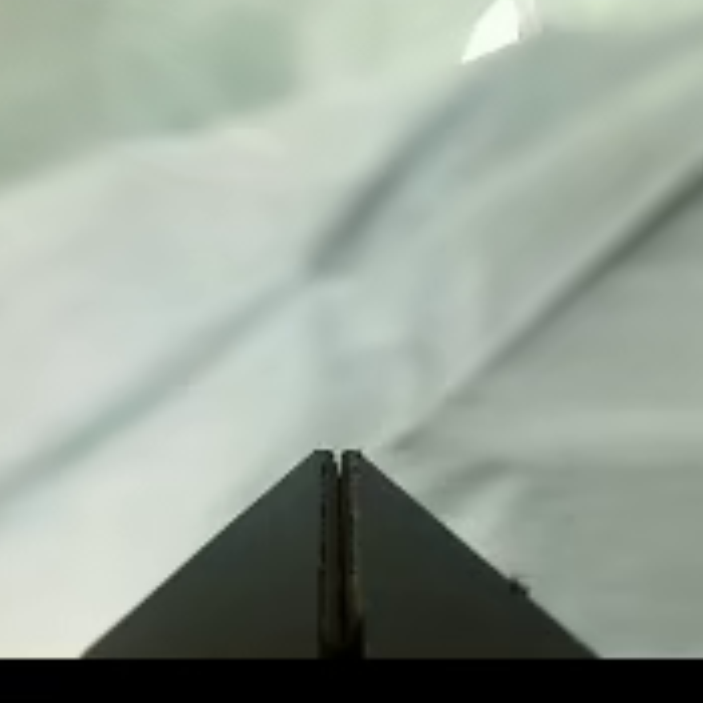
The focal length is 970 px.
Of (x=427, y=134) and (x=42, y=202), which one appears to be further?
(x=427, y=134)

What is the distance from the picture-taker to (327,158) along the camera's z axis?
0.793ft

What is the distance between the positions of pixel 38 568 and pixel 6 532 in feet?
0.04

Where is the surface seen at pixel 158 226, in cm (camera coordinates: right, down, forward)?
(-4.3, -2.8, 21.7)

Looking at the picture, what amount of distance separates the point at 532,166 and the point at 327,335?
8.8cm

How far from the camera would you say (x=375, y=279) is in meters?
0.26

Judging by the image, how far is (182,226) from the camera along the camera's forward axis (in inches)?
8.67

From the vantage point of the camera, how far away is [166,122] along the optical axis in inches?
8.29

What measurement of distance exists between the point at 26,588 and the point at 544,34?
0.20m

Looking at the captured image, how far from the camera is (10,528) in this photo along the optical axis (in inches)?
8.52

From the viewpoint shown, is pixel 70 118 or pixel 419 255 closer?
pixel 70 118

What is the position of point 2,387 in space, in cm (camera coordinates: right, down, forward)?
(-7.4, 0.8, 20.4)

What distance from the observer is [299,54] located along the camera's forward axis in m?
0.23

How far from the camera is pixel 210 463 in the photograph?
0.24 meters

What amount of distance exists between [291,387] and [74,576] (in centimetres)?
7.1

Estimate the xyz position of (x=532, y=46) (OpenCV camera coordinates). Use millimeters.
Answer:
(52, -88, 277)

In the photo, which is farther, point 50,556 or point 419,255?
point 419,255

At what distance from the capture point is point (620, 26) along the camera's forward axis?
30.0cm

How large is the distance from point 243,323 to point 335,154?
0.05 metres

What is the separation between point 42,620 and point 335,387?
9.4 centimetres

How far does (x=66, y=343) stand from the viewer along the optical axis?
21.1cm
